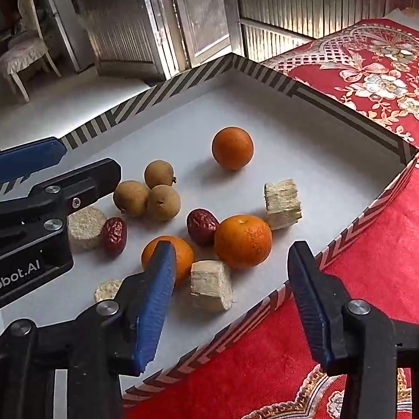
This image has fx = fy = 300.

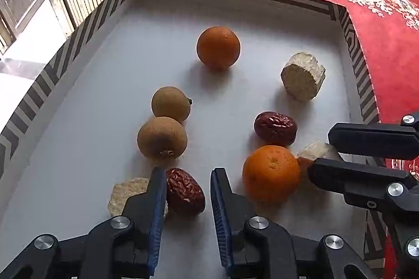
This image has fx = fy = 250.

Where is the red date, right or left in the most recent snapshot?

Right.

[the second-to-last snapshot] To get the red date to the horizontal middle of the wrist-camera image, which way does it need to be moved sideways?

Right.

